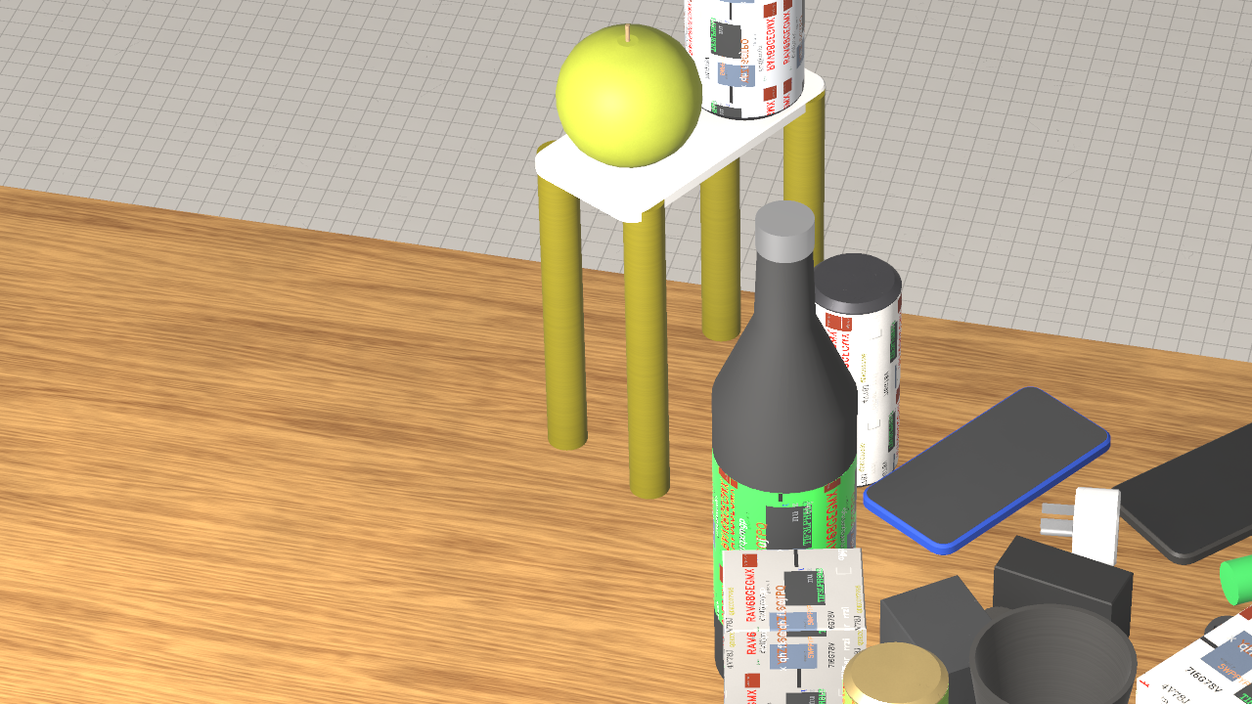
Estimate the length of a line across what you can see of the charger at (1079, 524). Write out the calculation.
Real size ≈ 4.4 cm
Edge pixels: (1040, 522), (1118, 527)
Size in pixels = sqrt((1118 - 1040)^2 + (527 - 522)^2) = 78 px
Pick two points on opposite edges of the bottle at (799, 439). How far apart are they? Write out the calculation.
Real size ≈ 7.4 cm
Edge pixels: (712, 439), (856, 439)
Size in pixels = 856 - 712 = 144 px
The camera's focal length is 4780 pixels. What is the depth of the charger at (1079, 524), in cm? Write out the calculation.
Depth = focal length * real size / size in pixels = 4780 * 4.4 / 78 = 269.6 cm
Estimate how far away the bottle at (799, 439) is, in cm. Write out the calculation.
Depth = focal length * real size / size in pixels = 4780 * 7.4 / 144 = 245.6 cm
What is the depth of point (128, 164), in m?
4.29
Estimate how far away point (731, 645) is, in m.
2.44
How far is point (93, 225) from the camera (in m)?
2.91
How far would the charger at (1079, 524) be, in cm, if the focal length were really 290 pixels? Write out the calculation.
Depth = focal length * real size / size in pixels = 290 * 4.4 / 78 = 16.4 cm
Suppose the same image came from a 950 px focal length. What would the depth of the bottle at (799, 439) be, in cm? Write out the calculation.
Depth = focal length * real size / size in pixels = 950 * 7.4 / 144 = 48.8 cm
